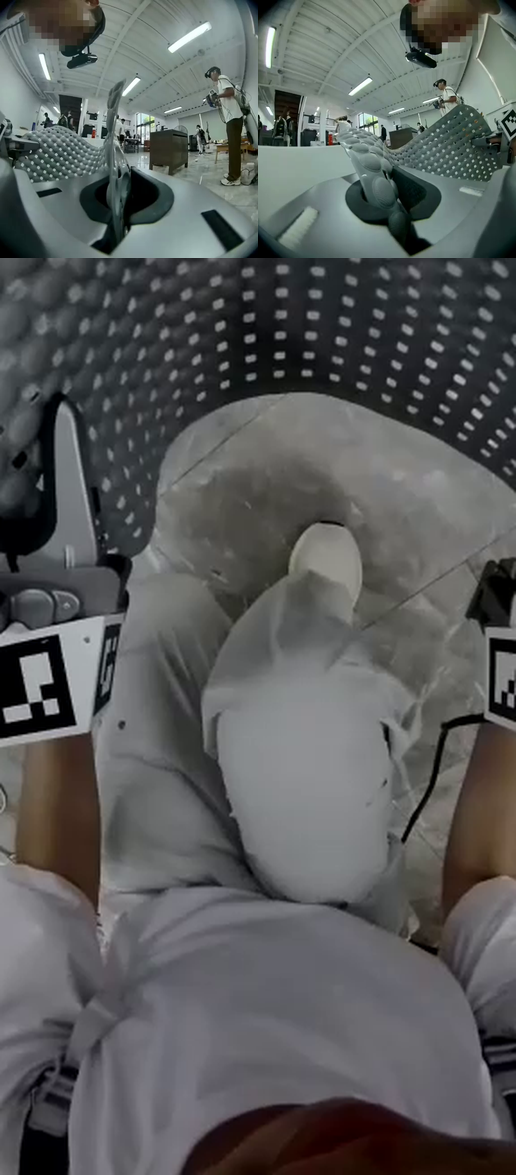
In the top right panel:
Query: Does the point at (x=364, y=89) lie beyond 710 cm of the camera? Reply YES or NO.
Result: NO
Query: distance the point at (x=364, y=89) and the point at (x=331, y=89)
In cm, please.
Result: 137.9 cm
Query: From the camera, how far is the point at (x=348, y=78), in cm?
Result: 231.4 cm
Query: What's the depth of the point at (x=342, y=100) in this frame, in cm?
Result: 353.7 cm
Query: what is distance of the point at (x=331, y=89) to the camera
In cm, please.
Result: 261.5 cm
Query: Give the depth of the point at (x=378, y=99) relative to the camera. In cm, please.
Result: 409.3 cm
